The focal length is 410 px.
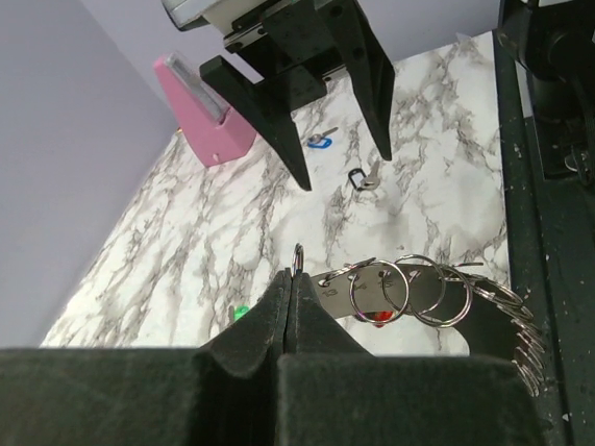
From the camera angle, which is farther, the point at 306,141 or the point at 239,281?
the point at 306,141

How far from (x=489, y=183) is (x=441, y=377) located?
46.4 cm

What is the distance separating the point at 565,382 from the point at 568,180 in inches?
8.19

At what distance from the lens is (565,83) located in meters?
0.40

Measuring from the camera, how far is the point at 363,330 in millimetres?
405

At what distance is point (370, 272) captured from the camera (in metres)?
0.15

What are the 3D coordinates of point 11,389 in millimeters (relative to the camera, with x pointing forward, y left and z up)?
(32, 23, -13)

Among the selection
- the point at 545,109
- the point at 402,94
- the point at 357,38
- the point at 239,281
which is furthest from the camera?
the point at 402,94

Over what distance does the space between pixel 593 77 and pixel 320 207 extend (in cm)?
33.1

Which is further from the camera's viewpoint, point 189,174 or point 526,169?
point 189,174

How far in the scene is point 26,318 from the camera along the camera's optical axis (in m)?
0.68

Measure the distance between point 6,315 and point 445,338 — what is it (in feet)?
2.18

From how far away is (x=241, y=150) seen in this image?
0.75 meters

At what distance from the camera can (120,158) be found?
0.88m

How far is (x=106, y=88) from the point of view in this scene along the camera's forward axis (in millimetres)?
867

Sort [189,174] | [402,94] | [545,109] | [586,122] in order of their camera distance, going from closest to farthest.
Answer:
[586,122]
[545,109]
[402,94]
[189,174]

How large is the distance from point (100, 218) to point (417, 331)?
680mm

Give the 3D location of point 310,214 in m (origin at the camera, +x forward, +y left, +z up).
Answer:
(0.561, -0.017, 0.012)

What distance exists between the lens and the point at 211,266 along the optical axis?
0.59 meters

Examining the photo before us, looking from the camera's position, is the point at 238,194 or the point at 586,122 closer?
the point at 586,122

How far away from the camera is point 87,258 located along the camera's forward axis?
0.78m

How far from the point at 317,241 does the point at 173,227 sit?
12.11 inches

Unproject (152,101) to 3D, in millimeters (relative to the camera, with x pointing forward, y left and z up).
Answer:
(976, 341, 286)
